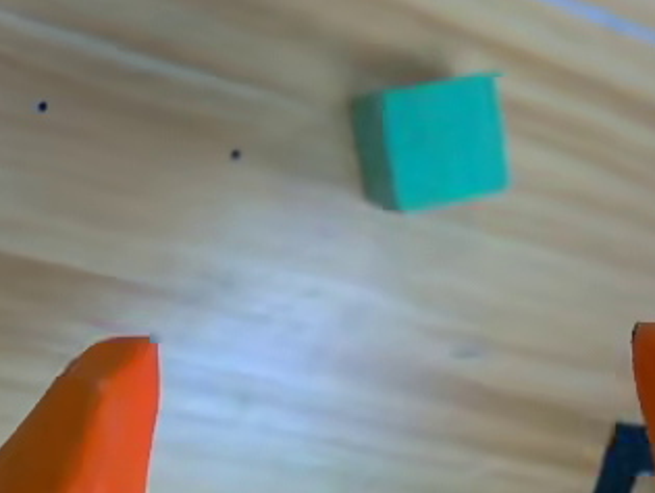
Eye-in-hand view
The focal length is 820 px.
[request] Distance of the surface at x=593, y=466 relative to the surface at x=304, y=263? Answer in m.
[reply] 0.160 m.
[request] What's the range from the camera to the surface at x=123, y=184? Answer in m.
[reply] 0.293 m.
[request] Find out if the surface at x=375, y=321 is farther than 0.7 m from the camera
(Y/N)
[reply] N.
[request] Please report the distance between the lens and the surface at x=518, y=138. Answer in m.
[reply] 0.322 m.
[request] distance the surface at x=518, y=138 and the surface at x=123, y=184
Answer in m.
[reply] 0.150 m.
